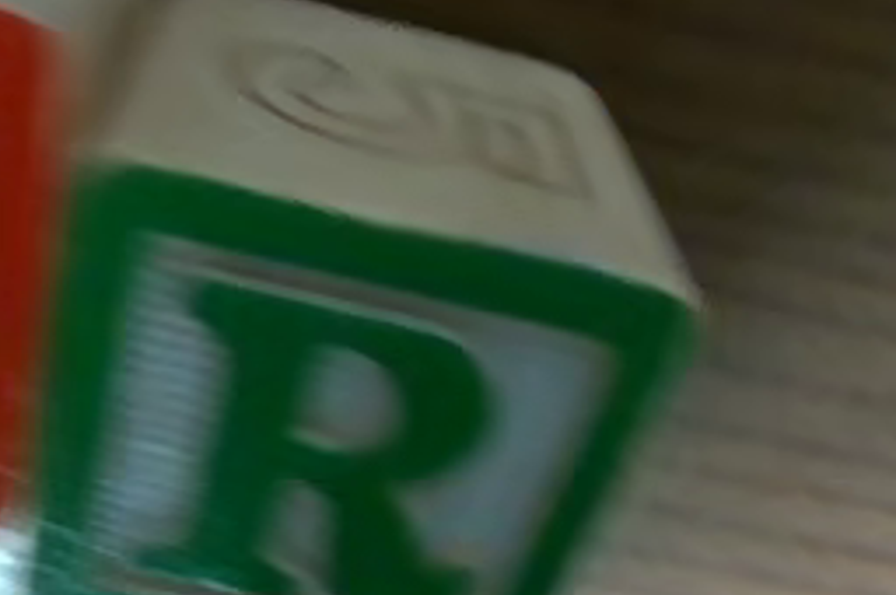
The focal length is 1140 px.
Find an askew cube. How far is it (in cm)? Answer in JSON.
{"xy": [376, 309], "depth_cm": 5.4}
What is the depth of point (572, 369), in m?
0.056
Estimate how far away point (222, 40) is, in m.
0.065
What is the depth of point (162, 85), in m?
0.058
